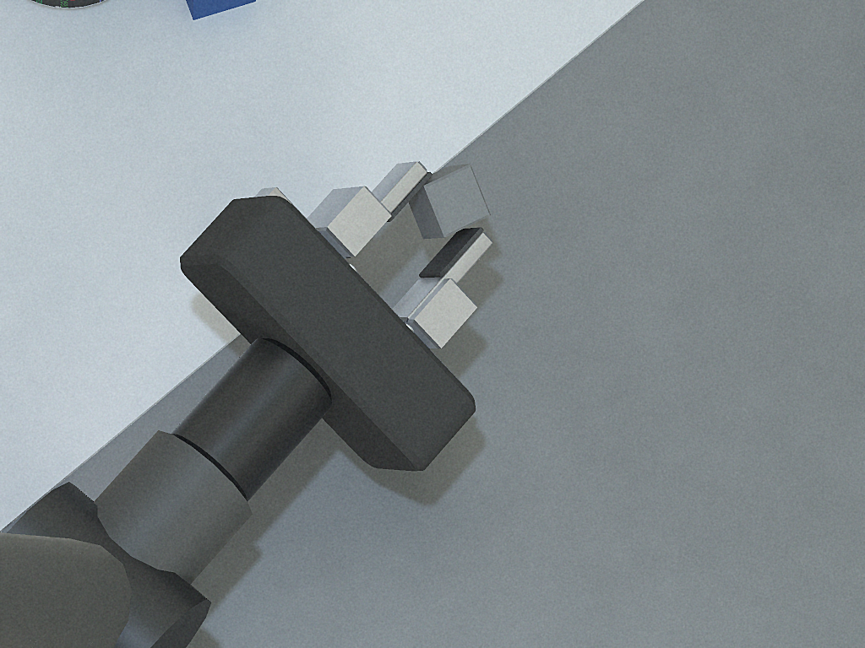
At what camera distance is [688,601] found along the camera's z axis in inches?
60.90

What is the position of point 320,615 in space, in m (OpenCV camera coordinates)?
(-0.046, 0.121, 1.534)

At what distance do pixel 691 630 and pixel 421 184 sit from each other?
22.0 cm

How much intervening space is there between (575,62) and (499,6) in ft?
0.14

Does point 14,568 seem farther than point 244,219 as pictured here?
No

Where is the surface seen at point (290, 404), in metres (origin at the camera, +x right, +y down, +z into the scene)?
(-0.056, 0.032, 1.461)

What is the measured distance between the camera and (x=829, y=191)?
1.61 metres

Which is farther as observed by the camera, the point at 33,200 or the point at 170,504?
the point at 33,200

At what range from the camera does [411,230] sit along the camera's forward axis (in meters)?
1.59

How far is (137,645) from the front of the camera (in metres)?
1.41

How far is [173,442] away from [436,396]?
4.26 inches

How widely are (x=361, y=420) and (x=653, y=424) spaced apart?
15.3 centimetres

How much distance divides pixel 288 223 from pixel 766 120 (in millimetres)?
268

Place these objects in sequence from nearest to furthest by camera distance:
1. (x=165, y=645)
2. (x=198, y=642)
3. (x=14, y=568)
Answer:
(x=14, y=568) < (x=165, y=645) < (x=198, y=642)

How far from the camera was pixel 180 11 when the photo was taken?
63.68 inches

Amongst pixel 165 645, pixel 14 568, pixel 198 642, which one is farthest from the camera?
pixel 198 642

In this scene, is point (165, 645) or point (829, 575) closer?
point (165, 645)

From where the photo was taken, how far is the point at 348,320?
1.46 meters

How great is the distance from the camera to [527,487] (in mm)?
1559

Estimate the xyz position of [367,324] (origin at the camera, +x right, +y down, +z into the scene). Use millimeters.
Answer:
(-26, 0, 1466)

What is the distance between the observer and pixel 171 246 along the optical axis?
158.1cm

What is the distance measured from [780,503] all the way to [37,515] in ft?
1.08

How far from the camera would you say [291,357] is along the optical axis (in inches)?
57.65
